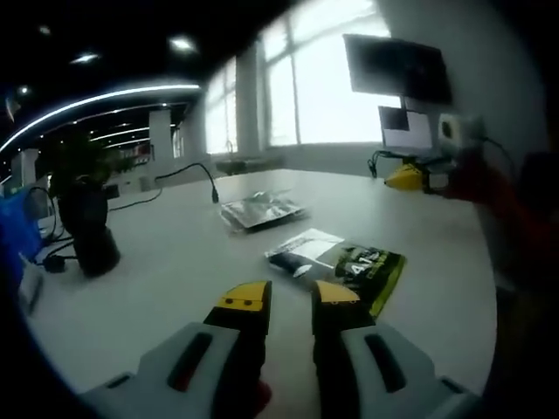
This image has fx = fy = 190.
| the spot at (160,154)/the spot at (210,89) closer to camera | The spot at (210,89) |
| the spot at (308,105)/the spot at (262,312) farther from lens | The spot at (308,105) |
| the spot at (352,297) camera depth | 0.09 m |
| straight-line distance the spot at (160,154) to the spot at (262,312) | 5.53 m |
